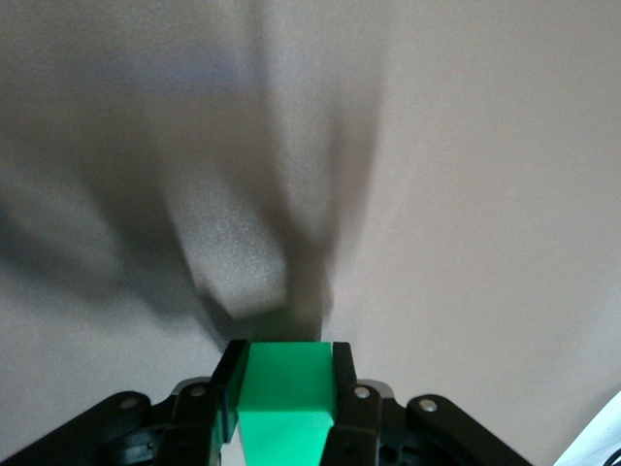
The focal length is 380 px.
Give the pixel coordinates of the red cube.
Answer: I can't see the red cube here.
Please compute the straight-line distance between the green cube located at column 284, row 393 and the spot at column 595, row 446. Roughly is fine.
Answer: 21 in
